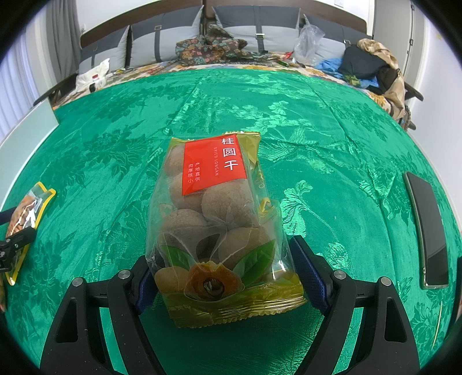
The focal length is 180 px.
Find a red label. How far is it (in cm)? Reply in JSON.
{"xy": [212, 161], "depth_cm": 9.9}
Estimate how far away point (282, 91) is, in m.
0.296
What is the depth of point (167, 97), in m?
0.286
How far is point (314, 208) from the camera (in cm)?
13.5
